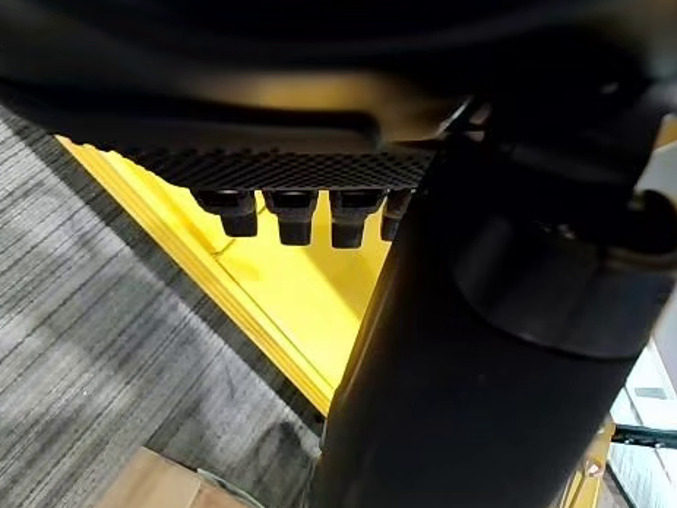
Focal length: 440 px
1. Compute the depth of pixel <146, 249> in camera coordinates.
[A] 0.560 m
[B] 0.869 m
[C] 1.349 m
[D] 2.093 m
A
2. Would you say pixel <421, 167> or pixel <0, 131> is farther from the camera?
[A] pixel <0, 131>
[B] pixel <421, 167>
A
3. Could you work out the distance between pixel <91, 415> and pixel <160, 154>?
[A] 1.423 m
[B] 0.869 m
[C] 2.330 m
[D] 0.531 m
D
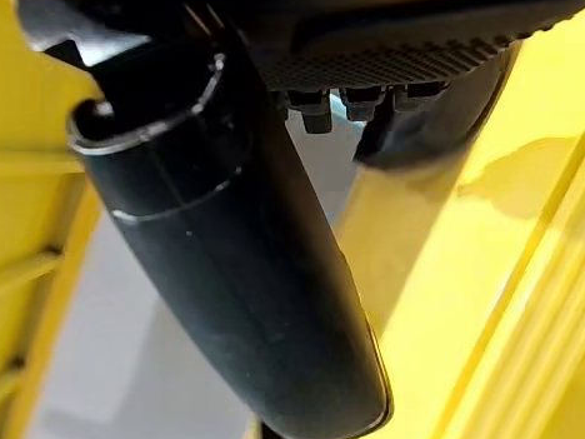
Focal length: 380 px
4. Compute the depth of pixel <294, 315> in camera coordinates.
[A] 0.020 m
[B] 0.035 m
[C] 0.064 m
C
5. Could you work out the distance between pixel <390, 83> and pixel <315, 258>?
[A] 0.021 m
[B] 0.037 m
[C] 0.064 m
B
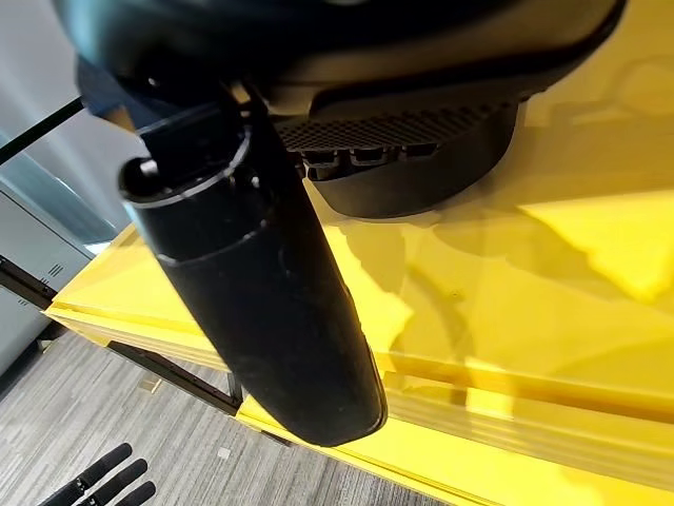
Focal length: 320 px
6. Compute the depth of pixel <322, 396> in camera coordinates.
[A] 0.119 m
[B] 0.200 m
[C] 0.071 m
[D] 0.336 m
C
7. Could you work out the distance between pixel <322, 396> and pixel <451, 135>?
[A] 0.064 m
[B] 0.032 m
A
